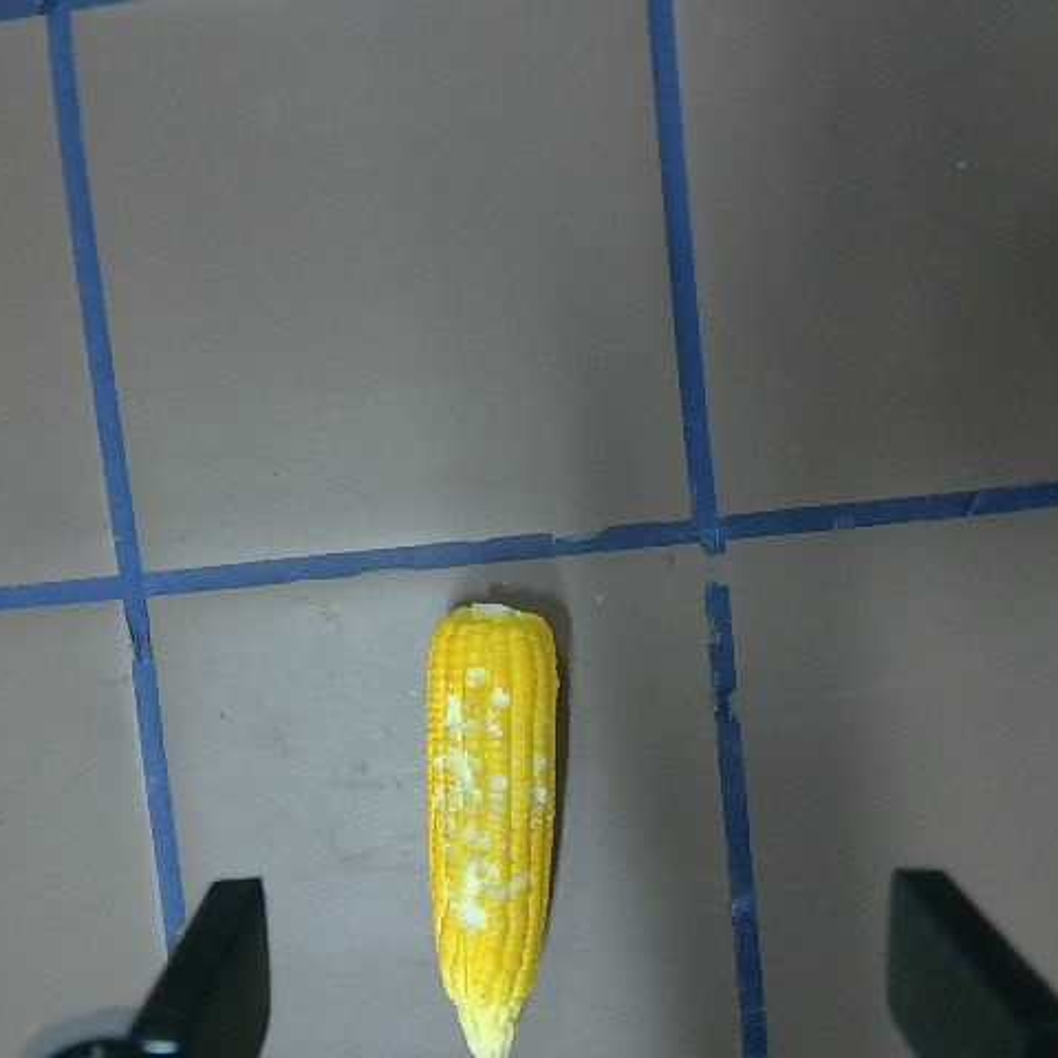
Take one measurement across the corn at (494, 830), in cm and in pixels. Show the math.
True size ≈ 4.7 cm
Opposite edges: (429, 829), (552, 832)
Size in the image = √((552 - 429)² + (832 - 829)²) = 123 px
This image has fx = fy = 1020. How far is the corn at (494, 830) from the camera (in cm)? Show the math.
Depth = focal length · true size / size in the image = 1020 · 4.7 / 123 = 39.0 cm
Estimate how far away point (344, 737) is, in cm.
42.8
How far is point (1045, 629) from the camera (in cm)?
40.5
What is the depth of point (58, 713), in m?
0.43
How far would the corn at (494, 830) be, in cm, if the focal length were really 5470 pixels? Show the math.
Depth = focal length · true size / size in the image = 5470 · 4.7 / 123 = 209.0 cm
